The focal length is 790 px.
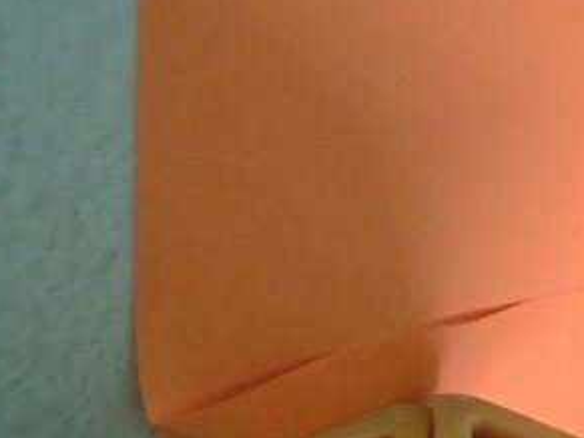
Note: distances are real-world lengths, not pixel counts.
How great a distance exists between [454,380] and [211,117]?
52 millimetres

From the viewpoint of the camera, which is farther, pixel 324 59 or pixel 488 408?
pixel 488 408

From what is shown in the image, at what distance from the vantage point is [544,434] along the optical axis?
0.079 meters

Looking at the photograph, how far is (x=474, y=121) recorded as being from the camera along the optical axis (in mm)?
72

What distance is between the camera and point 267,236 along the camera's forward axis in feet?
0.220

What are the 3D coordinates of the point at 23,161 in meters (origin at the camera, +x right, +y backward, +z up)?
(-0.017, -0.053, 0.004)

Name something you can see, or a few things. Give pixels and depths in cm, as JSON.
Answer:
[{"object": "folded orange paper", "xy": [508, 31], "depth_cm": 6.8}]

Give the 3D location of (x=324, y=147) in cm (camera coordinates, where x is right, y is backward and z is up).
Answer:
(0.3, -6.5, 0.6)

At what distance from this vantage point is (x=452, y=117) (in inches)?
2.78

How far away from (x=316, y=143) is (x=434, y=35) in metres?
0.014

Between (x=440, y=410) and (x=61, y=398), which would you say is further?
(x=440, y=410)

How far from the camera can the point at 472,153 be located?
0.075m

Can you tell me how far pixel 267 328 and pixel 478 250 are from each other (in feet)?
0.083

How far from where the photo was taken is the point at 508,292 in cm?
9.1

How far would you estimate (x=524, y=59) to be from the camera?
0.071 metres

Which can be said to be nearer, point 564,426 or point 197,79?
point 197,79

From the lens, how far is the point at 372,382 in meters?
0.086

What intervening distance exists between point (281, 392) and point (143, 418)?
14 millimetres
